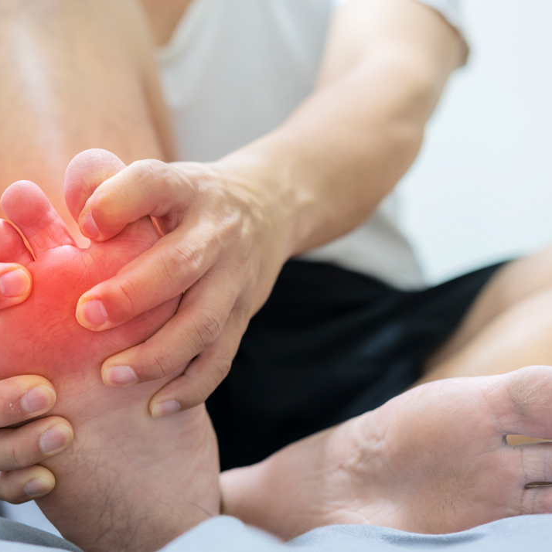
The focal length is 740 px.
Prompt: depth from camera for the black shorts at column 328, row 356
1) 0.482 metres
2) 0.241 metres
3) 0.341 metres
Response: 1

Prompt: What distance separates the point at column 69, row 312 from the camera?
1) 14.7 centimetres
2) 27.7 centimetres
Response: 2

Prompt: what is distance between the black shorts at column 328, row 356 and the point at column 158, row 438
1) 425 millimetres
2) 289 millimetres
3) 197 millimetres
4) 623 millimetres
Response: 3

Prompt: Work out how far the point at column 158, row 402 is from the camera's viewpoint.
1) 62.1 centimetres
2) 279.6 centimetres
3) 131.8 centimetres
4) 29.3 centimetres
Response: 4

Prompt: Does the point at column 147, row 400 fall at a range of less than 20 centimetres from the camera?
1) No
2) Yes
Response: 1

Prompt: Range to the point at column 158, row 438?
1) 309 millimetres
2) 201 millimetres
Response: 1

